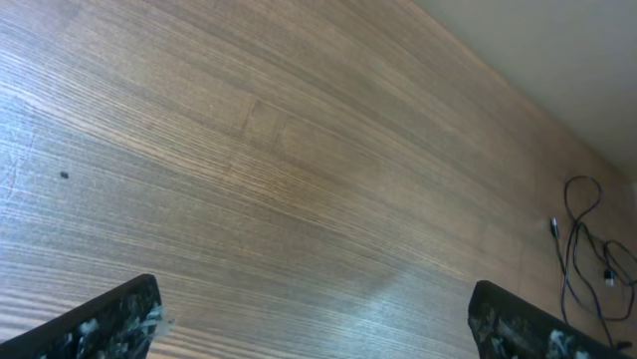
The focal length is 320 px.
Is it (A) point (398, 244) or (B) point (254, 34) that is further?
(A) point (398, 244)

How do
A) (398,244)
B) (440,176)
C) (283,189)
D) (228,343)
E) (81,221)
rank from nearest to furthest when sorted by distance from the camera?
(81,221) < (228,343) < (283,189) < (398,244) < (440,176)

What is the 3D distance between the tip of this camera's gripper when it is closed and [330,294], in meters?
0.259

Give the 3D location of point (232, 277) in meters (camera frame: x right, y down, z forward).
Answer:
(-0.079, 0.088, 0.293)

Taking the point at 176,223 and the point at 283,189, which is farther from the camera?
the point at 283,189

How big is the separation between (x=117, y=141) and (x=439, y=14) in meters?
0.508

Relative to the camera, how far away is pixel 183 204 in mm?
284

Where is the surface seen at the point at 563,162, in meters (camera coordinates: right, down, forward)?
(0.502, -0.037, 0.654)

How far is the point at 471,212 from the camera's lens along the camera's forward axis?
18.79 inches

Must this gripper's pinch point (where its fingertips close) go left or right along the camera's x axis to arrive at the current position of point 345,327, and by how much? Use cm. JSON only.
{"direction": "right", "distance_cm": 2.9}

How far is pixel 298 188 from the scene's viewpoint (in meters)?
0.343

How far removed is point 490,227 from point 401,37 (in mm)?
318

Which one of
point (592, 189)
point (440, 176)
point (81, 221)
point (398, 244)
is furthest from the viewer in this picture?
point (592, 189)

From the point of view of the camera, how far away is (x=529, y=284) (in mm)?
517

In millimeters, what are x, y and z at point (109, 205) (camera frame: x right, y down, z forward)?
(-168, 20, 257)

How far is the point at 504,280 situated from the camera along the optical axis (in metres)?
0.487

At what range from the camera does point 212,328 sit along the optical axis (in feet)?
0.908

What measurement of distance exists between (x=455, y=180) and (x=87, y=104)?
448 millimetres

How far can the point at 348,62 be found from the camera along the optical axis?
413mm

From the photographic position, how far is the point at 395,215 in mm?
403

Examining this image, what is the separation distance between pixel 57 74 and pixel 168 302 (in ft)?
0.672

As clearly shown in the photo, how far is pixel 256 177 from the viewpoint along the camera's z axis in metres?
0.323

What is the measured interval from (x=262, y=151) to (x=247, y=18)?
150 millimetres

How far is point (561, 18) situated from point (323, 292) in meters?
0.541

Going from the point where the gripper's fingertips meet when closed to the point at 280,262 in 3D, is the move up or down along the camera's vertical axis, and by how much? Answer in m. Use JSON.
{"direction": "down", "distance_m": 0.047}

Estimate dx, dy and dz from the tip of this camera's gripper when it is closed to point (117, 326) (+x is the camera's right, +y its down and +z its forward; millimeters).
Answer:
(-47, 1, -20)

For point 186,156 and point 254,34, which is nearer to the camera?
point 186,156
